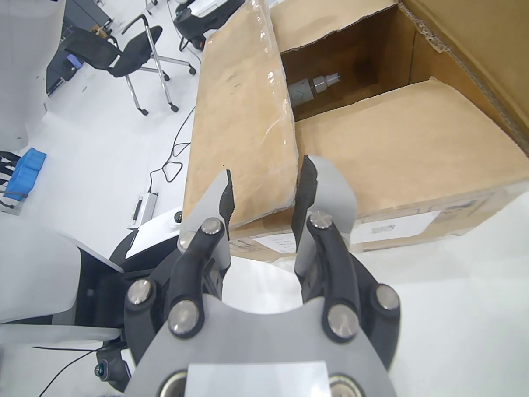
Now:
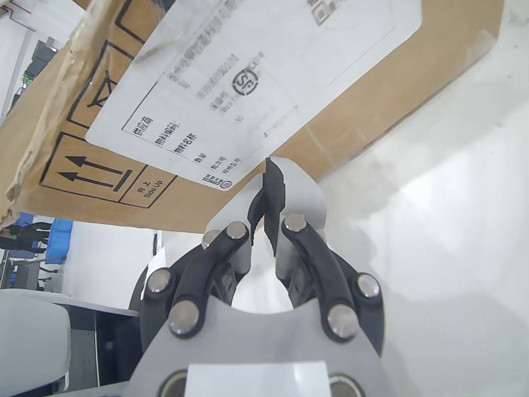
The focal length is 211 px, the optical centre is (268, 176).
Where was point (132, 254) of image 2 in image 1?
[107, 212]
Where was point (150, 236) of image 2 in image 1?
[133, 200]
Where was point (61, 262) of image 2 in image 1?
[20, 199]
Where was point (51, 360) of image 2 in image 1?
[62, 293]
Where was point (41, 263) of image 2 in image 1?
[0, 195]
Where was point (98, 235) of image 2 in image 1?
[71, 183]
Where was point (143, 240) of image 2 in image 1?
[123, 201]
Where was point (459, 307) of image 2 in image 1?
[417, 292]
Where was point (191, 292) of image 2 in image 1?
on the gripper
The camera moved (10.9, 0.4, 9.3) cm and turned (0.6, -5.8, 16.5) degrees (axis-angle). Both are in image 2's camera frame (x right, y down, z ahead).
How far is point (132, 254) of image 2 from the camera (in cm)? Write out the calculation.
Same point in image 1: (107, 212)
Lens distortion: small
Without the rotation = (107, 212) rotated by (-0.6, 5.8, -16.5) degrees = (153, 250)
Parallax in x = 153 - 132 = 21 px
Pixels from centre = 153 - 268 = -115 px
Depth = (focal length * move right - pixels from centre * move ahead) / parallax = (211 * 10.9 - (-115) * 9.3) / 21 = (2299.9 - (-1069.5)) / 21 = 3369.4 / 21 = 160.4 cm
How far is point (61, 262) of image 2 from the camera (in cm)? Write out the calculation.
Same point in image 1: (20, 199)
Lens distortion: too large to triangulate
Estimated depth: about 286.7 cm
